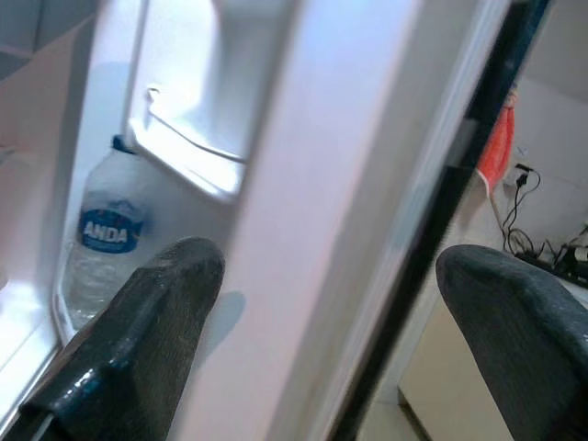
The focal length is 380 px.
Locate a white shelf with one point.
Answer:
(193, 156)

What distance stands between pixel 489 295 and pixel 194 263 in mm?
65

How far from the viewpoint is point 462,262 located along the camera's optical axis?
0.09m

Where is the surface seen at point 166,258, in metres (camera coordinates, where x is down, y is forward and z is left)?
(0.008, 0.080, 0.028)

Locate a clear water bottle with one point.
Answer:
(101, 248)

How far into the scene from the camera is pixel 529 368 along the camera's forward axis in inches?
2.64

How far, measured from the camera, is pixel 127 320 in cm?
6.1

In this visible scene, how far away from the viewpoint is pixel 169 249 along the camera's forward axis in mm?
88

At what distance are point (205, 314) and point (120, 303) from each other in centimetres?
3.1

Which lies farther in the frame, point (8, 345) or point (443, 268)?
point (8, 345)

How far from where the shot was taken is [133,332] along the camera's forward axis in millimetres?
60

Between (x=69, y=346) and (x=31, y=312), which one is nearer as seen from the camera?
(x=69, y=346)

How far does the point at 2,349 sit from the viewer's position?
1.172 ft

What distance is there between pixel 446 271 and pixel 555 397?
0.04m

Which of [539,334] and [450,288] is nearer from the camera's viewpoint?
[539,334]

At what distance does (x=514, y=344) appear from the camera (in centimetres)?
7.1

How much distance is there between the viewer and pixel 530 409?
67 mm

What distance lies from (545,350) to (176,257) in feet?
0.24

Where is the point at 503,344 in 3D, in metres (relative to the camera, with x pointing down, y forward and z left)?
(0.025, 0.074, -0.042)
